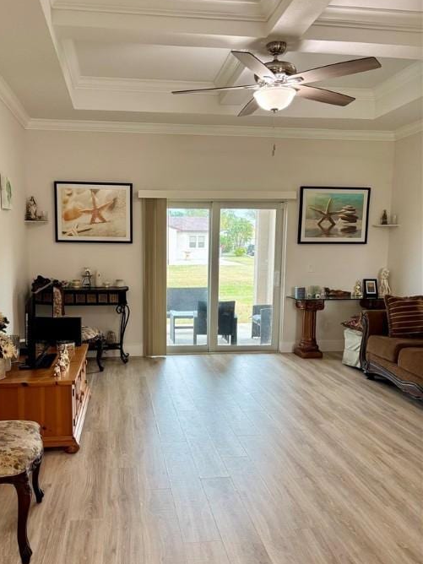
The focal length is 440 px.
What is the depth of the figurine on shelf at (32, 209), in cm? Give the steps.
Edges: (32, 196), (31, 220)
Physical size: about 29.5 cm
Size in pixels = sqrt((32 - 31)^2 + (220 - 196)^2) = 24 px
Distance = focal length * physical size / size in pixels = 440 * 29.5 / 24 = 540.8 cm
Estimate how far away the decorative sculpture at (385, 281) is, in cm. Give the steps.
Edges: (382, 268), (384, 297)
Physical size: about 39.3 cm
Size in pixels = sqrt((384 - 382)^2 + (297 - 268)^2) = 29 px
Distance = focal length * physical size / size in pixels = 440 * 39.3 / 29 = 596.3 cm
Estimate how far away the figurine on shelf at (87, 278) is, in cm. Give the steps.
Edges: (86, 267), (86, 287)
Physical size: about 24.3 cm
Size in pixels = 287 - 267 = 20 px
Distance = focal length * physical size / size in pixels = 440 * 24.3 / 20 = 534.6 cm
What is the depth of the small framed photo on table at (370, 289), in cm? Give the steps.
Edges: (370, 278), (370, 298)
Physical size: about 27.0 cm
Size in pixels = 298 - 278 = 20 px
Distance = focal length * physical size / size in pixels = 440 * 27.0 / 20 = 594.0 cm
